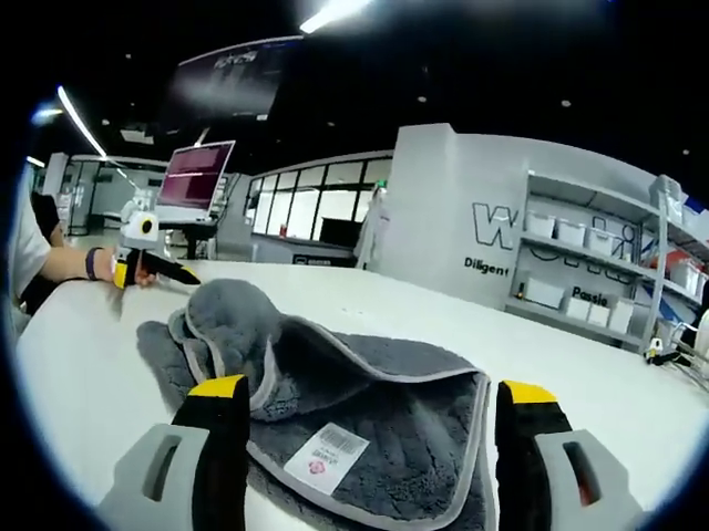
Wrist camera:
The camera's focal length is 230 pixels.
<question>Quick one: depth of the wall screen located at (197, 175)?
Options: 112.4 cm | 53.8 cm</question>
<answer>53.8 cm</answer>
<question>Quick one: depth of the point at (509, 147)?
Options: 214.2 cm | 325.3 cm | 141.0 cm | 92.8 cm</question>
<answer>214.2 cm</answer>
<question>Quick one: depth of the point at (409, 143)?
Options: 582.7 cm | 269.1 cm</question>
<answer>269.1 cm</answer>
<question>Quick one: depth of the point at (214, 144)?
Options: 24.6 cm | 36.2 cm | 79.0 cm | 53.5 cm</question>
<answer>53.5 cm</answer>
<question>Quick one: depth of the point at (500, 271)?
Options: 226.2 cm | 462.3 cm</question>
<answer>226.2 cm</answer>
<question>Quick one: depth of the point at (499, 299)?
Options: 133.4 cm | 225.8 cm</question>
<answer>225.8 cm</answer>
